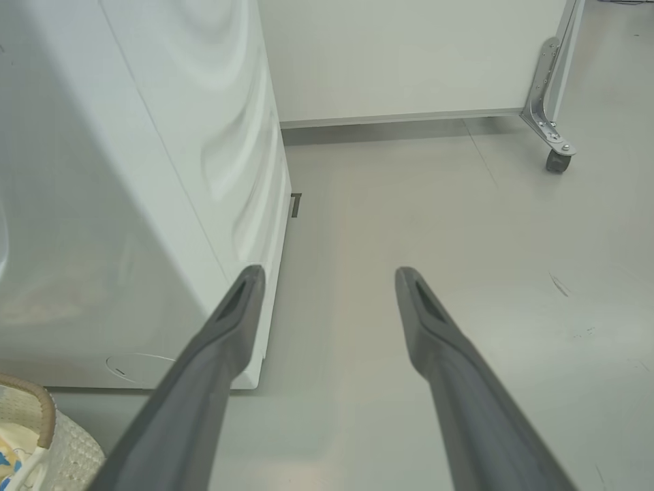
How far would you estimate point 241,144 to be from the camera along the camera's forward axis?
401mm

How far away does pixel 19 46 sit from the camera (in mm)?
147

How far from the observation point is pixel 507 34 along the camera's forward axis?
0.729 meters

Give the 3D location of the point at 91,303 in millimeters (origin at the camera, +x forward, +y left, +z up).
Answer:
(283, 206, -50)

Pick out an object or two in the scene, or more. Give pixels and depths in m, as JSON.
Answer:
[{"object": "caster wheel", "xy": [555, 159], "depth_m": 0.756}]

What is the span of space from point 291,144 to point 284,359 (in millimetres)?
645

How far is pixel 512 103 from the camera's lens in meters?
0.830

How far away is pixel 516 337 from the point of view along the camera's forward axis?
49.0cm

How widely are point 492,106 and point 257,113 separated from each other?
618 mm

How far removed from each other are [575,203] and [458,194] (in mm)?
227

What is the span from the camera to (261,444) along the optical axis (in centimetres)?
40.3

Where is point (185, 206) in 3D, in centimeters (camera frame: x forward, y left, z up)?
(25.2, 10.6, 3.0)

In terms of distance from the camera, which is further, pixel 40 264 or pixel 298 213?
pixel 298 213

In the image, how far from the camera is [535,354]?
469 mm

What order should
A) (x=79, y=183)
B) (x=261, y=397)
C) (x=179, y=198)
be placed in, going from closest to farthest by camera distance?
(x=79, y=183)
(x=179, y=198)
(x=261, y=397)

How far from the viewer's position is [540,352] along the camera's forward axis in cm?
47.2

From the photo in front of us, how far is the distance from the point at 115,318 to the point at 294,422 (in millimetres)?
254

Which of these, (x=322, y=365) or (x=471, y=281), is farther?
(x=471, y=281)
